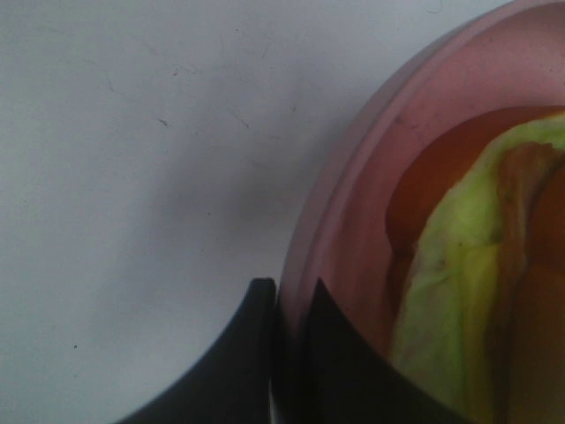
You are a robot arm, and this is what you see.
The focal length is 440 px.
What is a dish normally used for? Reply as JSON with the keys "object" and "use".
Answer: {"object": "dish", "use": "holding or serving food"}
I'm checking: pixel (x=64, y=352) further than 0.13 m from the camera? Answer in JSON.
Answer: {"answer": true}
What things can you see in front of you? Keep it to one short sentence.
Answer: I can see a round pink dish holding yellow-green and orange-brown items, a pale grey surface, and the dark tips of my gripper.
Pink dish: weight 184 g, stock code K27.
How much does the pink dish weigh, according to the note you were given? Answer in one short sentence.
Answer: The pink dish weighs 184 g.
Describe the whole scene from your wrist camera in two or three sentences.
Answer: A pink dish with a curved rim fills the right side of the view, with yellow-green and orange-brown items inside it. The left side is a mostly bare, pale grey surface with a few small dark marks. Dark gripper tips reach up from the bottom edge and overlap the dish's rim.
